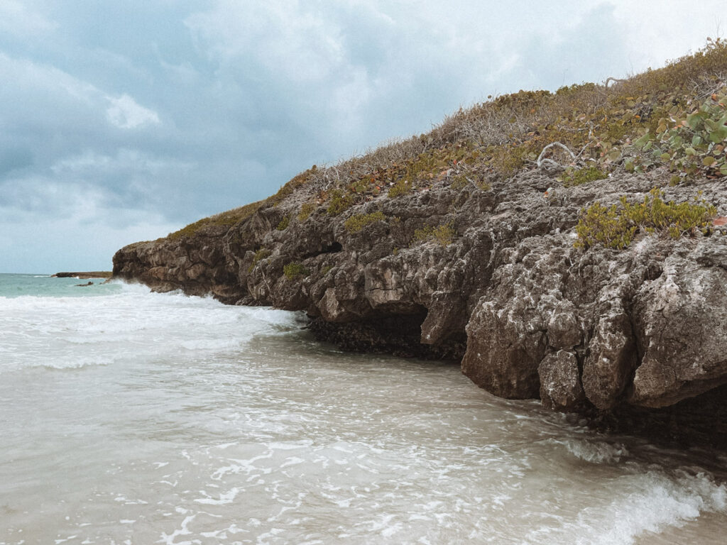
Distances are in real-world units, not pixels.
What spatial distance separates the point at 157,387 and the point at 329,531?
18.9 ft

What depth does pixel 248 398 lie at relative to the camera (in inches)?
302

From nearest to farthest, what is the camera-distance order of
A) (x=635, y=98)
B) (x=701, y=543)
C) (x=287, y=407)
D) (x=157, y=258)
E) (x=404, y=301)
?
(x=701, y=543) → (x=287, y=407) → (x=404, y=301) → (x=635, y=98) → (x=157, y=258)

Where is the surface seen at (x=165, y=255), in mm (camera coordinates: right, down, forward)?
(-13636, -1147, 28938)

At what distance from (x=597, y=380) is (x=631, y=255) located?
1821mm

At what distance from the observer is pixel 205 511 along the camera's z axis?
4.09 meters

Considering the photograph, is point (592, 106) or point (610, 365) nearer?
point (610, 365)

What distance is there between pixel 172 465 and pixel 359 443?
2337 millimetres

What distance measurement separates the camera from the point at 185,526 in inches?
152

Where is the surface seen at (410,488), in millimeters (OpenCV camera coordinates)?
(506, 2350, 4578)

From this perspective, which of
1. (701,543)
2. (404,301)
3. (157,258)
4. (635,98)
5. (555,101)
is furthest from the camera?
(157,258)

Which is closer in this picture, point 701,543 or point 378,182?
point 701,543

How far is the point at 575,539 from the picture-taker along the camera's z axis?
3.73 metres

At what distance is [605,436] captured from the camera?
6.07 metres

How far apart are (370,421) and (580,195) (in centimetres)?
582

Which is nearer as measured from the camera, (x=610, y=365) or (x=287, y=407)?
(x=610, y=365)

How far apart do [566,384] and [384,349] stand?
770 cm

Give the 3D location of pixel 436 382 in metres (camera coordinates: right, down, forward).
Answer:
(1.59, 2.38, 9.13)

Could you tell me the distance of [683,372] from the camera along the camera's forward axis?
14.7 feet

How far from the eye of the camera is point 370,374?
9.85 metres

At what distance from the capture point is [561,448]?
5.68 m

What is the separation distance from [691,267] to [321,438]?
5.04 m

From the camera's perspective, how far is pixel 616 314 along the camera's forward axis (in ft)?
16.8
